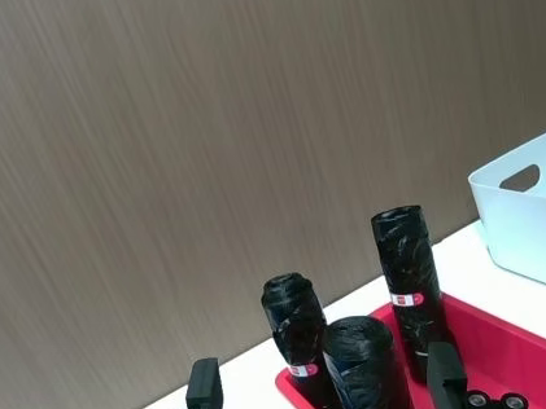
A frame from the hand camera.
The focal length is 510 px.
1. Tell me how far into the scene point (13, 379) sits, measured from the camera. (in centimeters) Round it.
Relative to the camera, point (13, 379) sits at a depth of 52 cm.
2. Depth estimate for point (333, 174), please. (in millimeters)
Point (333, 174) is at a depth of 621 mm.
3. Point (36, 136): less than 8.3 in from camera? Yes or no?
no
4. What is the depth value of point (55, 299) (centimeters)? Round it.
Measured from the camera, point (55, 299) is 52 cm away.
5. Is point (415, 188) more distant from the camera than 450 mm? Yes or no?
yes
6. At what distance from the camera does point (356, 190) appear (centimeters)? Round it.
The range from the camera to point (356, 190) is 64 cm.
